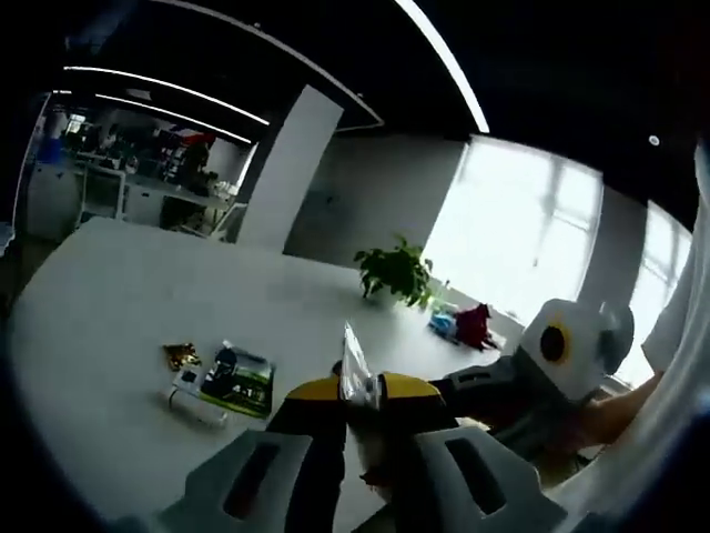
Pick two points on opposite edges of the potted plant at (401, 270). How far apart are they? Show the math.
True size ~ 35.2 cm
Edge pixels: (359, 269), (430, 272)
Apparent size = sqrt((430 - 359)**2 + (272 - 269)**2) = 71 px
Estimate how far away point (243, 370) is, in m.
0.360
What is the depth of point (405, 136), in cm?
298.5
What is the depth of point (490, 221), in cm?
222.6
